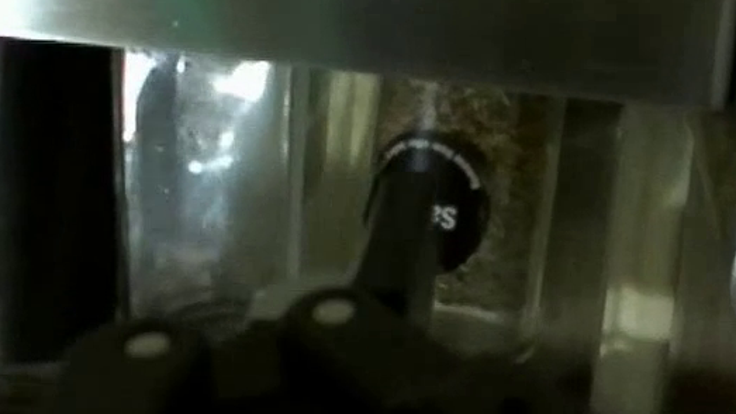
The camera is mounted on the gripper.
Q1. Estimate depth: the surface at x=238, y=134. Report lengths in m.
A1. About 0.240 m from the camera.

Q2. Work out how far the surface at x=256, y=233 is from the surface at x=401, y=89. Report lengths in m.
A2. The distance is about 0.053 m.

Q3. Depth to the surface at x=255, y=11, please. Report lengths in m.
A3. 0.206 m or so.

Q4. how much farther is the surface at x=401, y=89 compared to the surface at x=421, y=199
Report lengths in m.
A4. My estimate is 0.078 m.

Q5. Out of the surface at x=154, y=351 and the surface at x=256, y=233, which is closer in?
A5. Closer: the surface at x=154, y=351

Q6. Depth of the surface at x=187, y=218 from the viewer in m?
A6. 0.250 m.

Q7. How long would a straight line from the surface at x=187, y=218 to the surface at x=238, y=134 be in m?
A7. Best guess: 0.025 m.

